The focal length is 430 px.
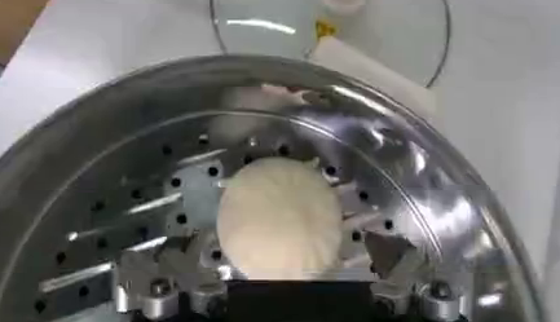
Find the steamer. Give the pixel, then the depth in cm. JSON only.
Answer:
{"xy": [16, 230], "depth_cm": 22.7}

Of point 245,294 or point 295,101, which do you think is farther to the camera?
point 295,101

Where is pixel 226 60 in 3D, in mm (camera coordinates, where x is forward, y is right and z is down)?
(219, -27, -52)

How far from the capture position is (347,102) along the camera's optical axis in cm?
24.0

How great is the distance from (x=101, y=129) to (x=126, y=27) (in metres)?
0.26

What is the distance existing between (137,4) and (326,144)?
0.993 ft

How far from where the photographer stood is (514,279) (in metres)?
0.21

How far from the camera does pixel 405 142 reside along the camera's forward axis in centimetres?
24.3

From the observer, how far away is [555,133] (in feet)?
1.64

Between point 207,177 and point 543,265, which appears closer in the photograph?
point 207,177

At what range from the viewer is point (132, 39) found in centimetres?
45.3

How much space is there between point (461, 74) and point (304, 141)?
0.988 feet

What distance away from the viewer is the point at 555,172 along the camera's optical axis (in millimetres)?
486

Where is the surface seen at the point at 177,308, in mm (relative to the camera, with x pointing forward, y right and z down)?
(124, -30, 43)

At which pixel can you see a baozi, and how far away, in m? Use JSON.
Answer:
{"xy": [278, 220], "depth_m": 0.234}

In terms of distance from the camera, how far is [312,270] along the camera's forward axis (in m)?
0.24

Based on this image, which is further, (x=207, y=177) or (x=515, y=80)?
(x=515, y=80)

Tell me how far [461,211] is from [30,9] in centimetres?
136.4

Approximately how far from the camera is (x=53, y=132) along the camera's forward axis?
0.647 feet
